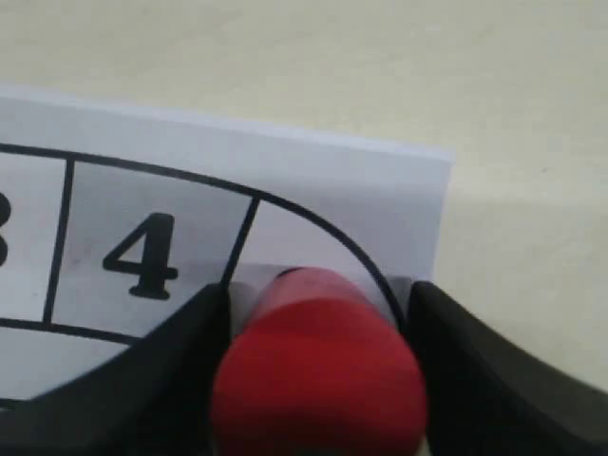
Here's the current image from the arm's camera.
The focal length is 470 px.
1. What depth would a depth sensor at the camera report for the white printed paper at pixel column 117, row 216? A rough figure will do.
13 centimeters
